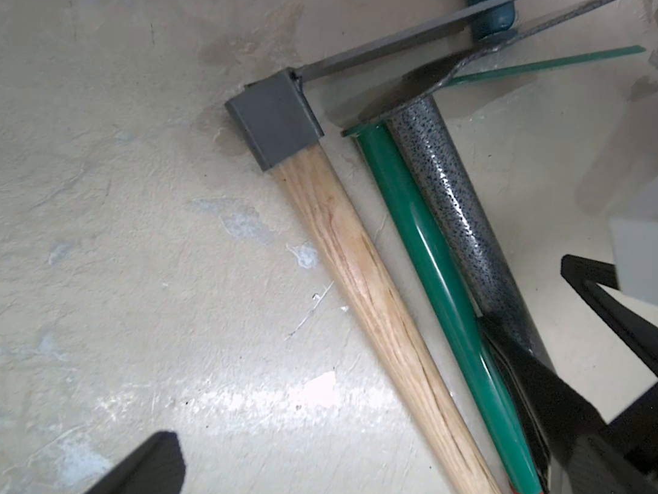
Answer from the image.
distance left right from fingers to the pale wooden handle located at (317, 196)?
left by 1.1 in
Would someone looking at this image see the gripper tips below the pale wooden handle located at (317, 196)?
yes
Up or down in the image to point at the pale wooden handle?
up
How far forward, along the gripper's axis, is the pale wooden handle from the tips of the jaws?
around 3.9 in
